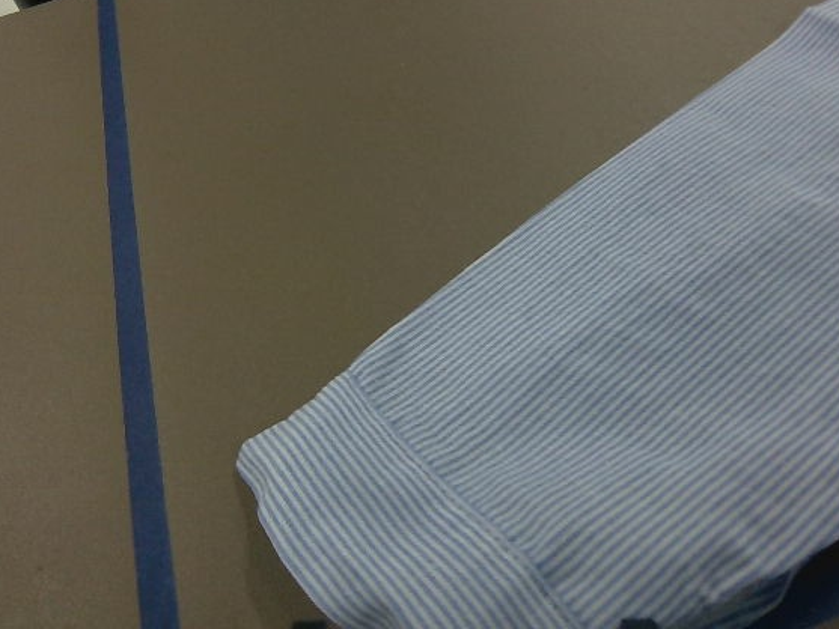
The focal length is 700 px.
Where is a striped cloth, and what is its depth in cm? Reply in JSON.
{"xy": [645, 410], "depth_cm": 19.7}
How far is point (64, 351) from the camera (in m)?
0.242
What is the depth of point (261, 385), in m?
0.222
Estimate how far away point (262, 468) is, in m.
0.199
